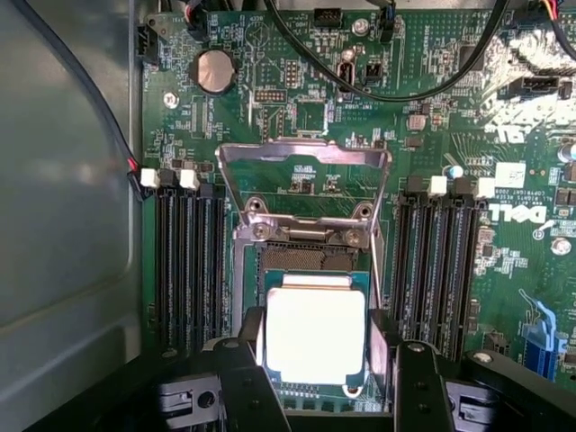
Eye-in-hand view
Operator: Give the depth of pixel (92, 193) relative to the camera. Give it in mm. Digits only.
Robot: 159
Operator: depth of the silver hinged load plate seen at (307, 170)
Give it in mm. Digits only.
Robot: 182
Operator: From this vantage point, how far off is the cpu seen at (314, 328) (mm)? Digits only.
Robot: 142
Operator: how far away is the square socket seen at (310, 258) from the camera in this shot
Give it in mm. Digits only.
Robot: 181
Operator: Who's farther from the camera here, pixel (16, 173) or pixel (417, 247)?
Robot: pixel (417, 247)
